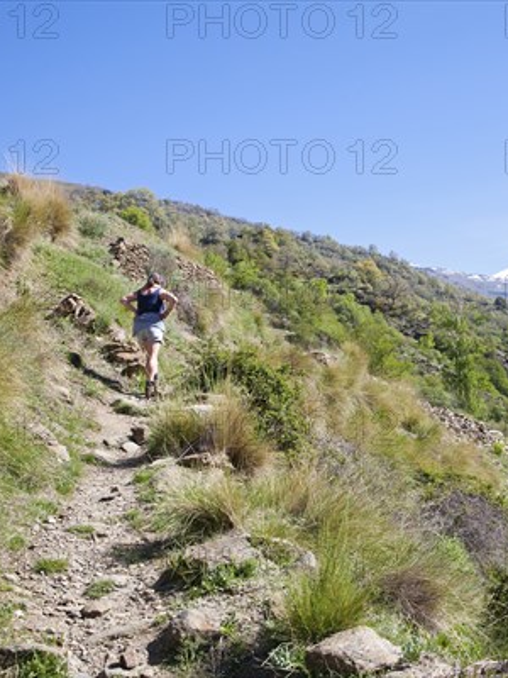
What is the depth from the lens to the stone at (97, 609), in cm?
370.7
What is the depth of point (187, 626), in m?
3.324
